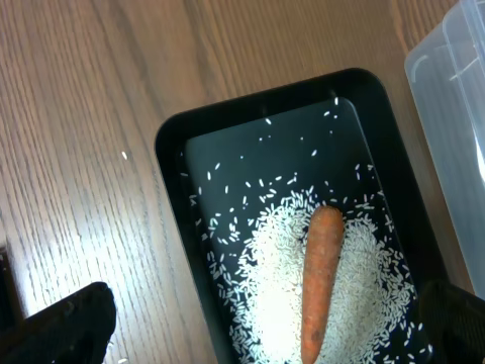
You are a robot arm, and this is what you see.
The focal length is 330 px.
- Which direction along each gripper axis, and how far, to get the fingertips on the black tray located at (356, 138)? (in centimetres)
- Right by 8.3 centimeters / down by 2.2 centimeters / forward by 21.3 centimeters.
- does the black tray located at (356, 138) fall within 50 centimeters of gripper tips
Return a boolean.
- true
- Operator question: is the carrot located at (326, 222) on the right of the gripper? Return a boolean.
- true
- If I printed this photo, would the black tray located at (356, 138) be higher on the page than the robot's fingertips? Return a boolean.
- True.
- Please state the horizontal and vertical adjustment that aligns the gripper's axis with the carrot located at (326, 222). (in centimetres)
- Right by 4.9 centimeters / down by 7.1 centimeters.
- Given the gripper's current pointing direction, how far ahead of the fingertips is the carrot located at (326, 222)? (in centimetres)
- Roughly 14.9 centimeters.
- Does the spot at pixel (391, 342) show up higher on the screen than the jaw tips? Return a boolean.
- False.
